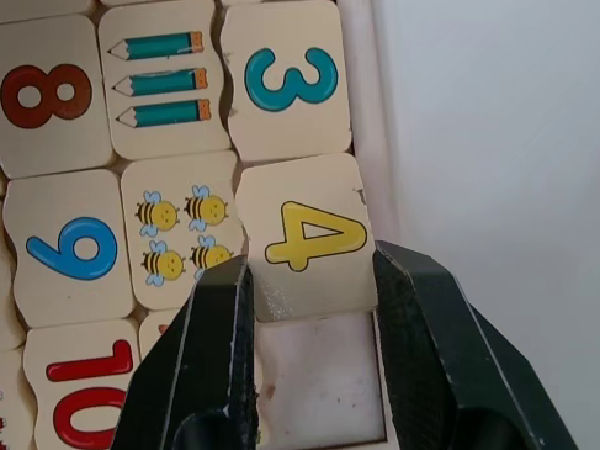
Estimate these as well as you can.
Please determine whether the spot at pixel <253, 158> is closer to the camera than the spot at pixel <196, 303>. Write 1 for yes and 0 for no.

0

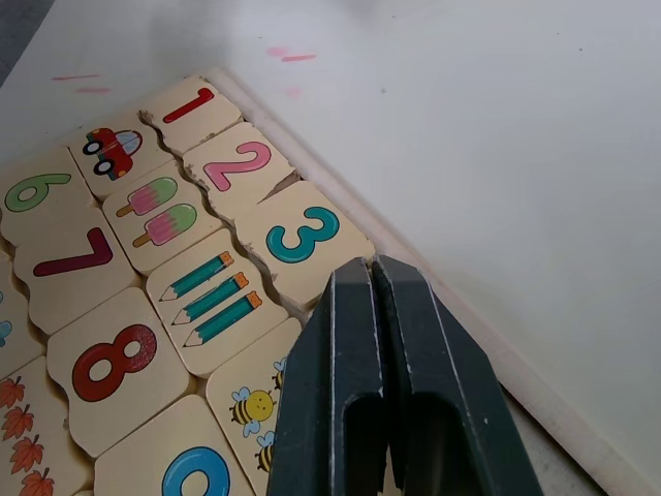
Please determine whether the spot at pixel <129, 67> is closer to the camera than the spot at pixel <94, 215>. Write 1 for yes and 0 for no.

0

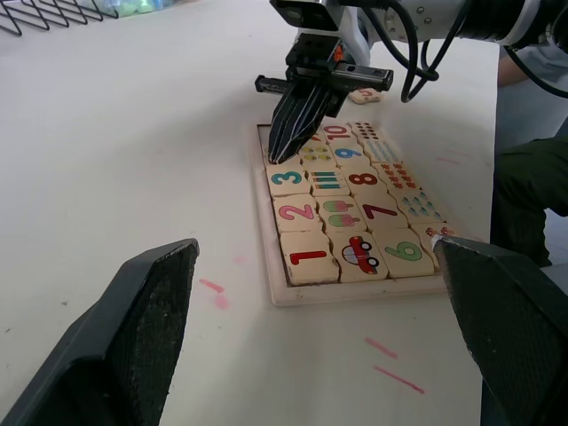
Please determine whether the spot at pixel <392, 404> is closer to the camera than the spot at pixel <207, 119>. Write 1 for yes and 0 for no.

1

